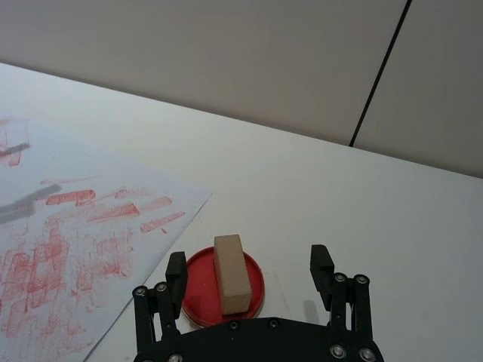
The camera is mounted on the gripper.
In reality, the stamp at [231, 274] is 2 cm wide.
